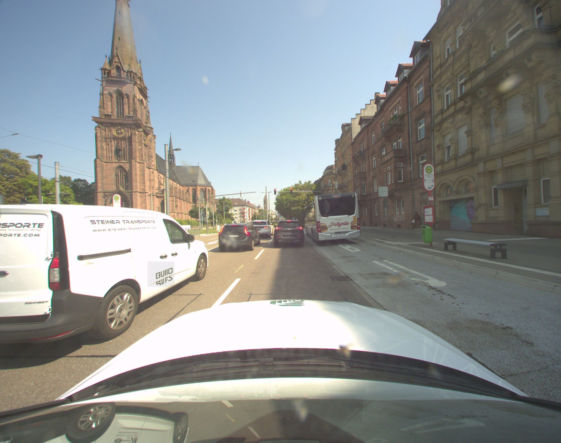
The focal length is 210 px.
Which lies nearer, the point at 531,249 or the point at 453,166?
the point at 531,249

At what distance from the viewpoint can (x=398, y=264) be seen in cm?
662

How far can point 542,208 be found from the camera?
35.1 feet

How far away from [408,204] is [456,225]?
538cm

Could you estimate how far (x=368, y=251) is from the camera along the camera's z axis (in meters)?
9.23

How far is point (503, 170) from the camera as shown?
12556 millimetres

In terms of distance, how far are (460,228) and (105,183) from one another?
267ft

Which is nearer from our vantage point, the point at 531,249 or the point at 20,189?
the point at 531,249

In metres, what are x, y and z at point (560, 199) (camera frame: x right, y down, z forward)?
(12.95, -0.96, 9.85)

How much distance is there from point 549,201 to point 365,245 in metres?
8.95

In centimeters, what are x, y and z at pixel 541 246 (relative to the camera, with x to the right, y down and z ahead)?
(975, 100, 797)

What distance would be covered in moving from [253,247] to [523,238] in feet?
44.6

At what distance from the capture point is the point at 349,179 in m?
43.7

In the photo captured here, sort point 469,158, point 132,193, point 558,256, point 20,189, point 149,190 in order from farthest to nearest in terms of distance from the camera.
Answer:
point 149,190, point 132,193, point 20,189, point 469,158, point 558,256

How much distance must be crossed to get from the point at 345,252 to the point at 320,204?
11.9 ft

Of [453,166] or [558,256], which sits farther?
[453,166]

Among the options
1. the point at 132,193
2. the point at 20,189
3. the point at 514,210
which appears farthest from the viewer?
the point at 132,193

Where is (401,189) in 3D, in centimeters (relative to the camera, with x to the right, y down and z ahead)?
(1261, -333, 2269)

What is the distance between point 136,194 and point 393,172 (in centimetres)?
6812

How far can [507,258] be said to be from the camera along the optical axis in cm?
608

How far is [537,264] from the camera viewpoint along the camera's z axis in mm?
5195

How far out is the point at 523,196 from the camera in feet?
40.8

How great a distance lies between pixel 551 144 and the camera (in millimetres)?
10133
